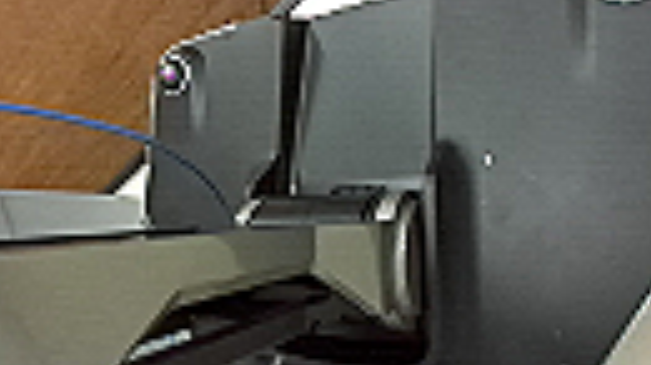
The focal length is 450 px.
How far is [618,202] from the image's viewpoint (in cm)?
35.2

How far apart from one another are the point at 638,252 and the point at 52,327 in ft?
1.270

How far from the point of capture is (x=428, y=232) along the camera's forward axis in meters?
0.389

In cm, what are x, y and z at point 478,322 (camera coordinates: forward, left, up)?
(38.1, -13.2, -12.2)

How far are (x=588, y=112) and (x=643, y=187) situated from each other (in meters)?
0.075

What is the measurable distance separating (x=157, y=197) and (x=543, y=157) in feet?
1.623

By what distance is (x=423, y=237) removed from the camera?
1.270 ft

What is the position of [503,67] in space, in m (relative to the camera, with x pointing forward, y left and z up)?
(0.404, -0.163, 0.106)

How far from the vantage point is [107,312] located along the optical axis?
0.175 metres

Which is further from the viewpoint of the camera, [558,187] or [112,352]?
[558,187]

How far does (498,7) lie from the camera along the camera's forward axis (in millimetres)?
417

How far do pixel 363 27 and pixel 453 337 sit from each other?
36.1 cm

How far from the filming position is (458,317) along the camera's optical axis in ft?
1.271

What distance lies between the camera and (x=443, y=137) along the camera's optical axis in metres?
0.418

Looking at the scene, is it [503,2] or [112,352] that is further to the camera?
[503,2]

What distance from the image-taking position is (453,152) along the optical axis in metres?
0.412

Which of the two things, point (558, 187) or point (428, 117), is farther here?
point (428, 117)

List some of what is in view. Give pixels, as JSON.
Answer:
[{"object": "blue cable", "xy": [52, 117]}]
